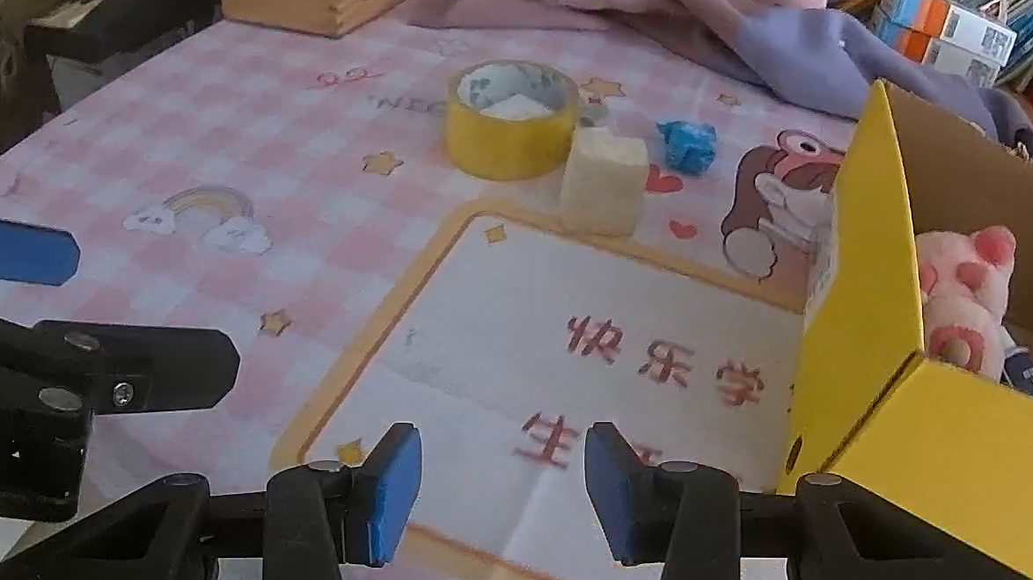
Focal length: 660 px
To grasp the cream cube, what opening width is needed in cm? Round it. 5 cm
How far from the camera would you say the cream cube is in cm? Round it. 35 cm
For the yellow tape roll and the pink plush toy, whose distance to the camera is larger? the yellow tape roll
